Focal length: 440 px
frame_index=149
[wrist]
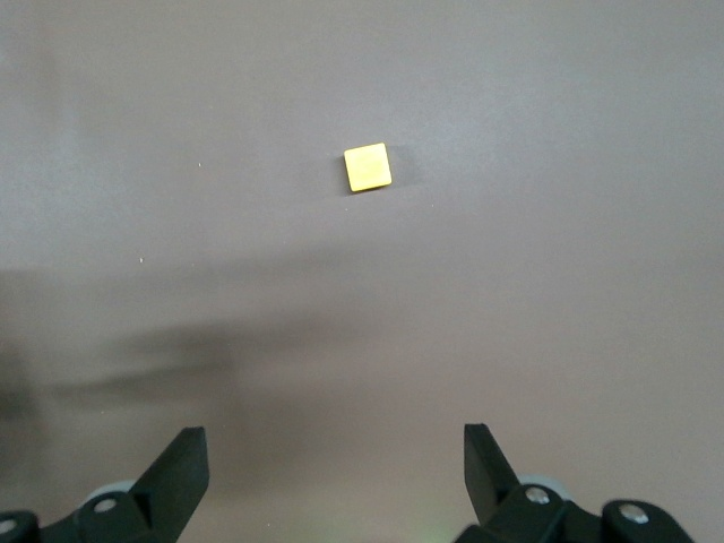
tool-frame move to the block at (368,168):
right by 0.018 metres; up by 0.142 metres; forward by 0.383 metres
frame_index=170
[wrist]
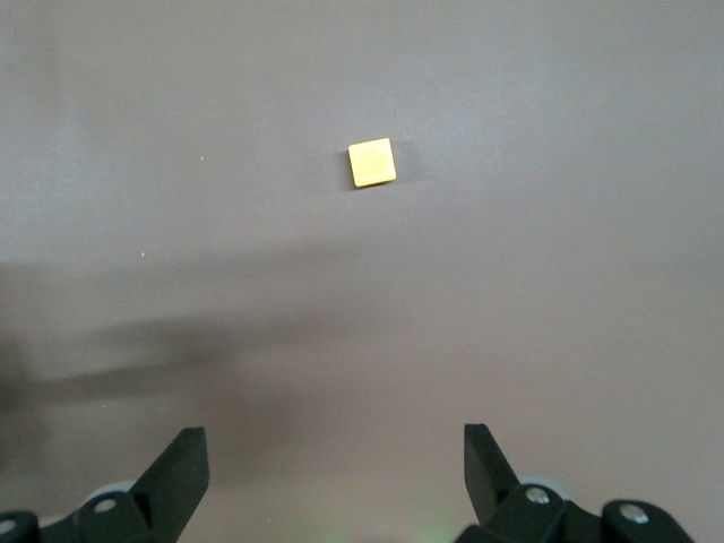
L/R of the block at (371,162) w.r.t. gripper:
right
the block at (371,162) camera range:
0.524 metres
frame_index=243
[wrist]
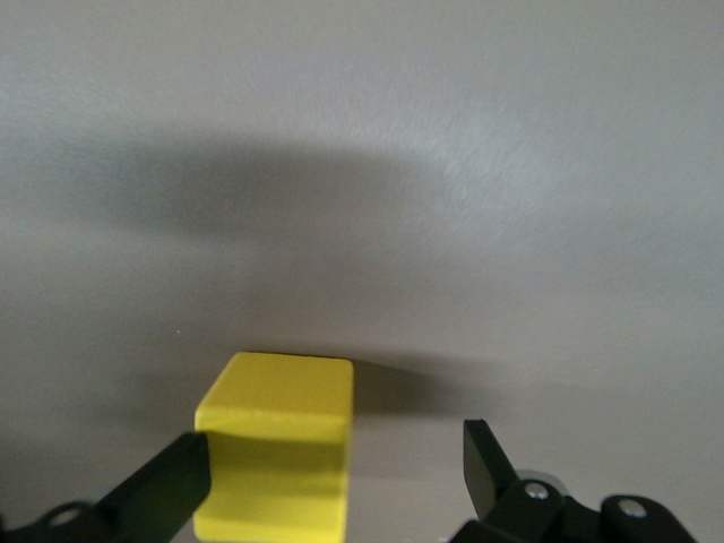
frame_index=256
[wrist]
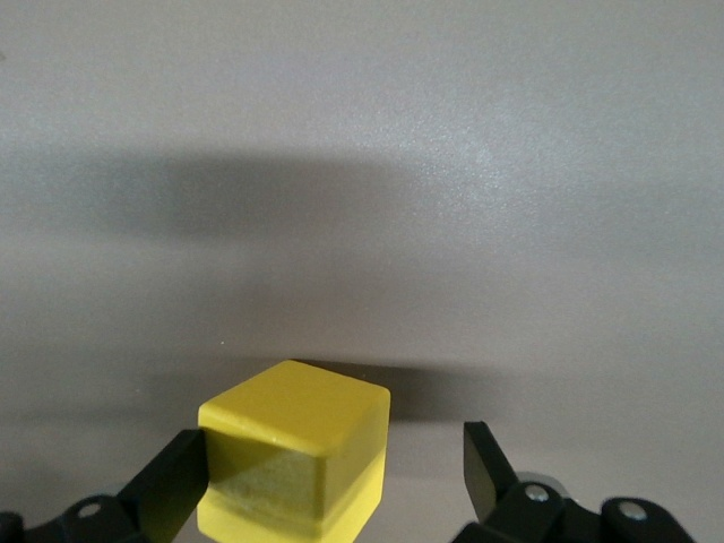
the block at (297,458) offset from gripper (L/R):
left by 0.009 metres
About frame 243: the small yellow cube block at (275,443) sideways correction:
left by 0.018 metres
